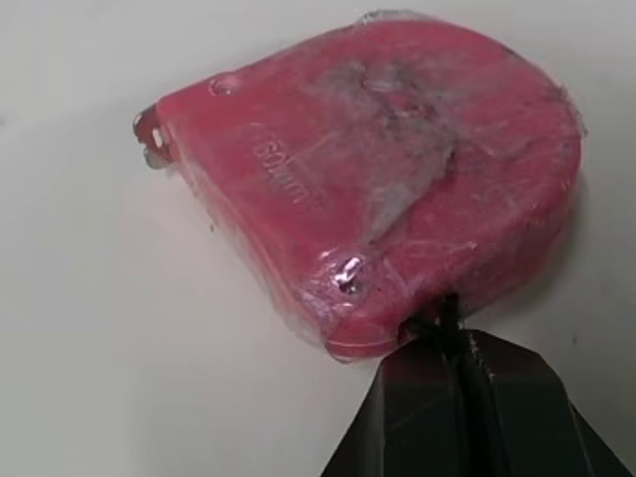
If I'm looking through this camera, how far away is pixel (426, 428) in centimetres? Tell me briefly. The camera is 6.8 cm from pixel (426, 428).
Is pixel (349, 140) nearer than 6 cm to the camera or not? No
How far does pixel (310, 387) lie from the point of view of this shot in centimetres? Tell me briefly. The camera is 11.5 cm from pixel (310, 387).
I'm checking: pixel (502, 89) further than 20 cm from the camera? No
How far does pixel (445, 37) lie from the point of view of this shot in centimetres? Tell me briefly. Maybe 11.3 cm.
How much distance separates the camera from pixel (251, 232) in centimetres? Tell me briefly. It's 9.8 cm away.
